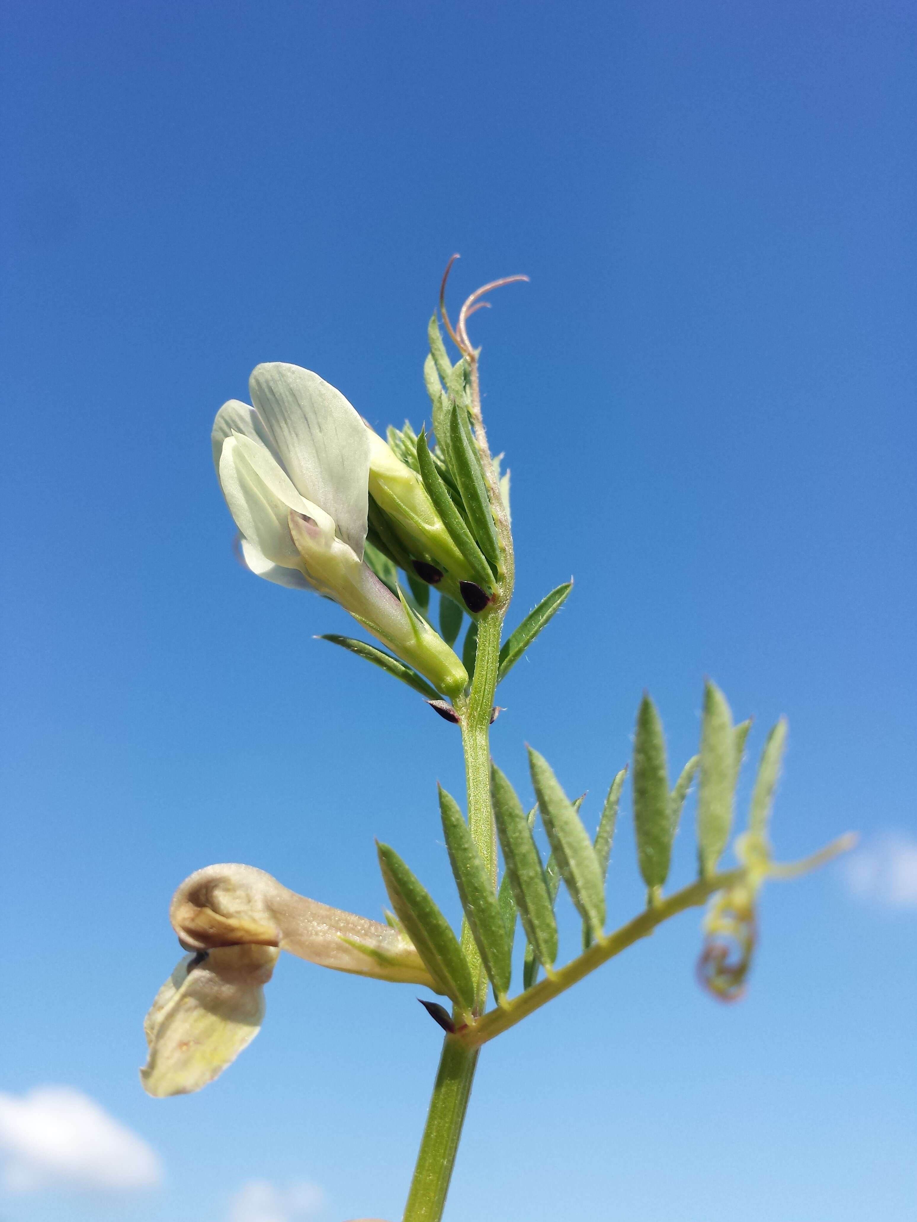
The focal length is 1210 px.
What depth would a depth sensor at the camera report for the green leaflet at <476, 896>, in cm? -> 7.1 cm.
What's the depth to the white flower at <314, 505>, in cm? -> 9.1 cm.
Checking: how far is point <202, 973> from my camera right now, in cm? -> 7.9 cm.
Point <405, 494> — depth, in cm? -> 9.3 cm.
